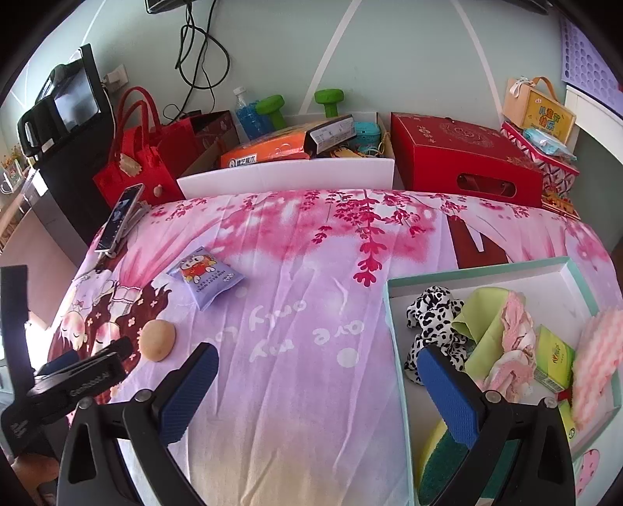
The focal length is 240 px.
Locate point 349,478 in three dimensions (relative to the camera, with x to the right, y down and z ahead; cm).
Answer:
(2.6, 15.7, 13.3)

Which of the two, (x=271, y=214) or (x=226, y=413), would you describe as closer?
(x=226, y=413)

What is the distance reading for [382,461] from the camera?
0.456 feet

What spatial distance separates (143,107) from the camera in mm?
332

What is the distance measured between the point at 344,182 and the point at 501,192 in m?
0.329

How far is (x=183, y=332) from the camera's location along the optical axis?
228mm

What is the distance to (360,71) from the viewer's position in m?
0.427

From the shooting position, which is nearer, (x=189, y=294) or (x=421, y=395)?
(x=421, y=395)

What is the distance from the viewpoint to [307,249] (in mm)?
281

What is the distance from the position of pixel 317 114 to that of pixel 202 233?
0.456 metres

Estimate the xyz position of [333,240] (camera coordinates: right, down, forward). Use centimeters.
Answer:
(2.1, -4.1, 28.5)

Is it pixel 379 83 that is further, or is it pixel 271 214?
pixel 379 83

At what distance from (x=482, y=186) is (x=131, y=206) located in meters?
0.686

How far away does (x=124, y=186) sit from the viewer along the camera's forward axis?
421 mm

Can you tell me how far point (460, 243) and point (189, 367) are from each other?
30.1 cm

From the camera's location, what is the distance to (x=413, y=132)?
0.387 meters

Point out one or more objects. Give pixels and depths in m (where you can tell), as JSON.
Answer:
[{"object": "rough dark green sponge", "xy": [440, 471]}, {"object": "crumpled pink cloth", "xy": [514, 339], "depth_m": 0.120}, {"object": "small green packet", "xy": [553, 358]}, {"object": "smooth light green cloth", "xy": [483, 308], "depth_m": 0.167}, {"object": "green box", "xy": [479, 269], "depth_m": 0.202}]

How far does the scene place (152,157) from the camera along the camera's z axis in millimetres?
349
